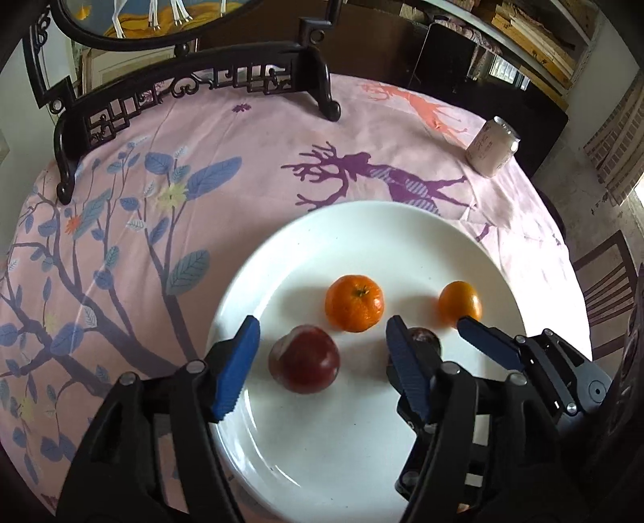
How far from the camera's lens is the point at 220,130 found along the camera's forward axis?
249mm

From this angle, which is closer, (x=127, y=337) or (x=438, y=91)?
(x=127, y=337)

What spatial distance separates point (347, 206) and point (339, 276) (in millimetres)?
52

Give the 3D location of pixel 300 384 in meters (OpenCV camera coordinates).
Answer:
(-0.011, 0.067, 0.116)

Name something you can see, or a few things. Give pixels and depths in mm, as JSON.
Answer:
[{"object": "smaller orange fruit", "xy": [459, 302], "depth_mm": 159}, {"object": "red plum", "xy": [304, 360], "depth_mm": 116}, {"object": "stemmed mandarin", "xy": [353, 302], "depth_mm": 146}, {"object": "white plate", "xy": [401, 232], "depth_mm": 196}]

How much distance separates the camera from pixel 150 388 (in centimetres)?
6.5

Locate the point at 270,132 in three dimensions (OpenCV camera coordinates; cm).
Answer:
(-6.0, -14.2, 25.9)

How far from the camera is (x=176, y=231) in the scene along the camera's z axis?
18.0 centimetres

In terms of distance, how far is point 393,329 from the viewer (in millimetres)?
111

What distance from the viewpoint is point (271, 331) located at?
15.2cm

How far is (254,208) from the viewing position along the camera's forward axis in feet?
0.660

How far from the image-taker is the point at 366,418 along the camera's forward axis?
0.454ft

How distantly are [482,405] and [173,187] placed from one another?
0.267m

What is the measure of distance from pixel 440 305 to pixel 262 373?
13.6cm

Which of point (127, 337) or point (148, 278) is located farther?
point (148, 278)

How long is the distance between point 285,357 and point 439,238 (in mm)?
159

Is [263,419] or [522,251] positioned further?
[522,251]

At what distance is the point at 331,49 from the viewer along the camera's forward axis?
69.3 cm
